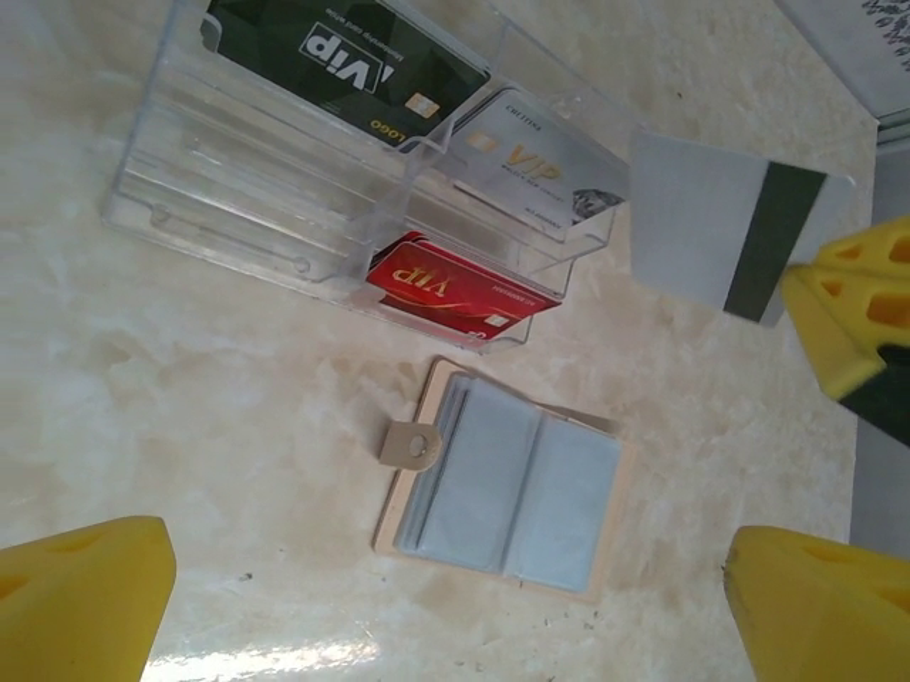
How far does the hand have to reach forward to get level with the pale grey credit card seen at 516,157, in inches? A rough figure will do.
about 7 in

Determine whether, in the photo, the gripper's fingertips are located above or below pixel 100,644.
above

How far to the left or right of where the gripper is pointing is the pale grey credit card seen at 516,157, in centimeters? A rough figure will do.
right: 3 cm

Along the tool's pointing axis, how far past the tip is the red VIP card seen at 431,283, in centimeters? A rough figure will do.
about 17 cm

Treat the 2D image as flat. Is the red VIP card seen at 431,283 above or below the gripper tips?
above

